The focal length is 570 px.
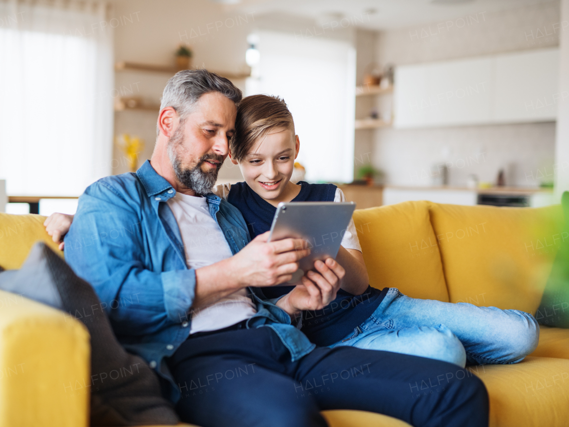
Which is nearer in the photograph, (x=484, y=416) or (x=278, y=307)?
(x=484, y=416)

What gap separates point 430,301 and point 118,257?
3.06ft

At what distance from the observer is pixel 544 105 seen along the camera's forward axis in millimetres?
5259

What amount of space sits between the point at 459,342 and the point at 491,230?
1011mm

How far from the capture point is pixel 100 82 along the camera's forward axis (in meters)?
5.35

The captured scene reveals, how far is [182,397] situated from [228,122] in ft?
2.42

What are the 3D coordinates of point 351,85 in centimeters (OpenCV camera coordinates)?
(83, -158, 703)

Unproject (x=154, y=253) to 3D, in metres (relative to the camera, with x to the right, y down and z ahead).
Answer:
(-0.31, 0.10, 1.36)

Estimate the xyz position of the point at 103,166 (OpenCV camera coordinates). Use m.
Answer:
(-1.73, -0.44, 5.43)

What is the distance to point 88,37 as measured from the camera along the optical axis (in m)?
5.25

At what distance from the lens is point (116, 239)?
130 cm

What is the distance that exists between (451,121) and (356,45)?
67.5 inches

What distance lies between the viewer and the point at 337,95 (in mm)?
6942

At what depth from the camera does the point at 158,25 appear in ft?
18.6

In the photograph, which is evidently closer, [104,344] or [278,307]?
[104,344]

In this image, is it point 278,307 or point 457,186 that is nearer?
point 278,307

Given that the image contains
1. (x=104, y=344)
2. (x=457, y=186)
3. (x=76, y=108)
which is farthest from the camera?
(x=457, y=186)

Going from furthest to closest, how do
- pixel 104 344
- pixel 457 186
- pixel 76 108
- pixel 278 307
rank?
pixel 457 186 → pixel 76 108 → pixel 278 307 → pixel 104 344

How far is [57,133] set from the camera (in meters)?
5.18

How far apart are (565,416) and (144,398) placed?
3.72 feet

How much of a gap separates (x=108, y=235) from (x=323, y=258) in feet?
1.64

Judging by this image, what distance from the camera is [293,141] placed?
170 centimetres

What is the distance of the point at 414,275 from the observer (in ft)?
6.91
